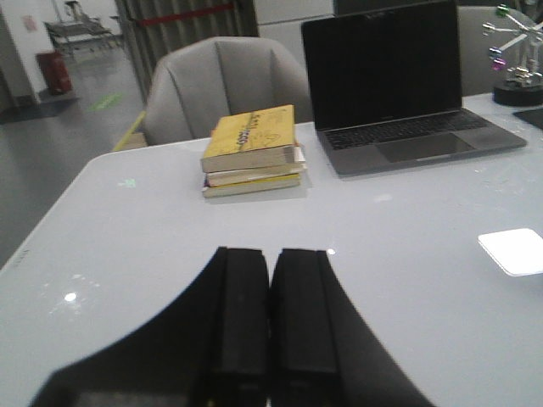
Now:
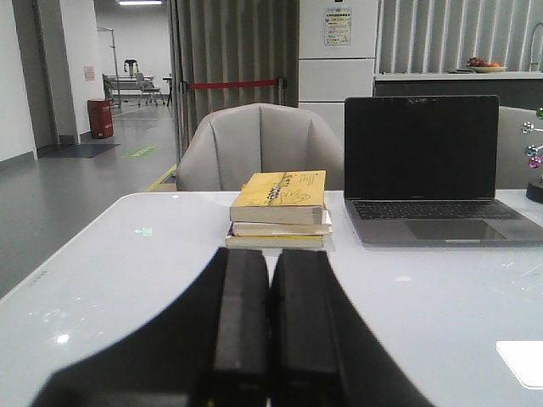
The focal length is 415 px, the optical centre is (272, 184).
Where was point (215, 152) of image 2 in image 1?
[178, 98]
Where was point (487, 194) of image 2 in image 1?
[454, 104]
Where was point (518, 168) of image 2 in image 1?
[482, 72]
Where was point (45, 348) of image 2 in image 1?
[43, 330]
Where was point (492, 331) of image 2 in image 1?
[464, 244]
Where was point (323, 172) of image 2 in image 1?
[290, 107]
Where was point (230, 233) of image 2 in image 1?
[206, 185]
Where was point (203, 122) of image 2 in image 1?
[159, 67]
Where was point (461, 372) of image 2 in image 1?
[437, 288]
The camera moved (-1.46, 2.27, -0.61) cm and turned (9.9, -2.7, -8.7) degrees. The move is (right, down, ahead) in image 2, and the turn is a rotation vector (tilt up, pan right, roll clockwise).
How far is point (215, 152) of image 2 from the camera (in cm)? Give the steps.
Same point in image 1: (178, 98)
Lens distortion: small
Corrected for the turn = (178, 98) rotated by (-9.9, 2.7, 8.7) degrees = (208, 160)
Disparity in y = 160 − 152 = 8 px, too small to triangulate
Depth ≈ 114.1 cm
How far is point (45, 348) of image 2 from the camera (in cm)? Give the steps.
Same point in image 1: (43, 330)
Lens distortion: small
Corrected for the turn = (43, 330) rotated by (-9.9, 2.7, 8.7) degrees = (27, 373)
Disparity in y = 373 − 348 = 25 px
Pixels from centre = 373 − 184 = 189 px
Depth = (focal length × move down − pixels from centre × move ahead) / disparity = (415 × 2.27 − 189 × (-0.61)) / 25 = (942.05 − (-115.29)) / 25 = 1057.34 / 25 = 42.3 cm
